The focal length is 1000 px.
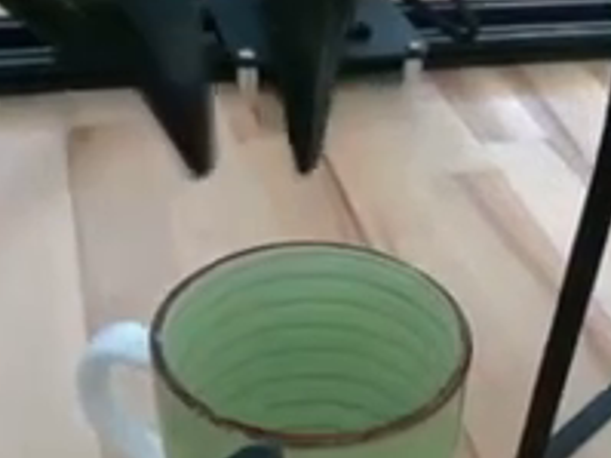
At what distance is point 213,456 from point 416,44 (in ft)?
1.436

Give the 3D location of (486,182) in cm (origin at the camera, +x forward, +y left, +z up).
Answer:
(55.6, -10.3, 2.6)

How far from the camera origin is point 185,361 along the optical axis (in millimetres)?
282

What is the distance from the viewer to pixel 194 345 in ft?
0.951

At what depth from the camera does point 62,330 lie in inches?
17.43

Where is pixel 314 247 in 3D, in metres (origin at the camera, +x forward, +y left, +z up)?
(0.307, -0.004, -0.006)

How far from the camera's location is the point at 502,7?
2.377ft

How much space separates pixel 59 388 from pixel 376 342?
162 mm

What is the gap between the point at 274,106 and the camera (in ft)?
2.045

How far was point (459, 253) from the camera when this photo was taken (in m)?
0.497

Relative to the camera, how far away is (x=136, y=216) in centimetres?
51.8

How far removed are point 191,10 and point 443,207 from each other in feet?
0.844

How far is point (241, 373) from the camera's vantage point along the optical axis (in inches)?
12.03

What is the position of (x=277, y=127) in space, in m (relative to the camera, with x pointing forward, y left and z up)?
(0.601, 0.013, 0.058)

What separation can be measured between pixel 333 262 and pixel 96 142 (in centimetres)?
30.6

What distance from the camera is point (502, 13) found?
0.721 m
